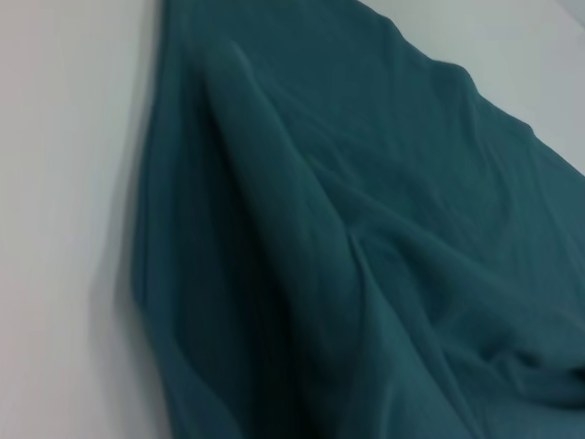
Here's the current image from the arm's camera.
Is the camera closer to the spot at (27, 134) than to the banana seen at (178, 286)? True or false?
No banana in view, so I can't say.
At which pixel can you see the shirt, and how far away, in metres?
(361, 240), 0.315 m
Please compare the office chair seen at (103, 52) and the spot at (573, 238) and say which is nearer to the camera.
There isn't an office chair in this view.
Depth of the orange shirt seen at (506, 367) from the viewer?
This photo doesn't show any orange shirt.
